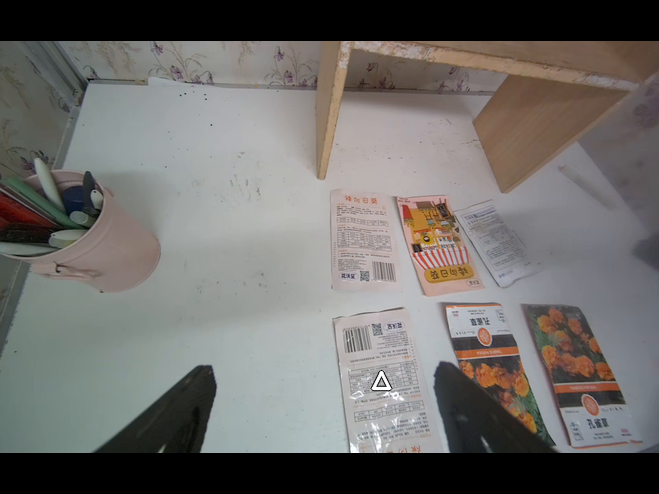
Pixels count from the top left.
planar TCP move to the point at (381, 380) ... 7.4 cm right / 20.0 cm down
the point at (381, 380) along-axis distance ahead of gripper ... 13.4 cm
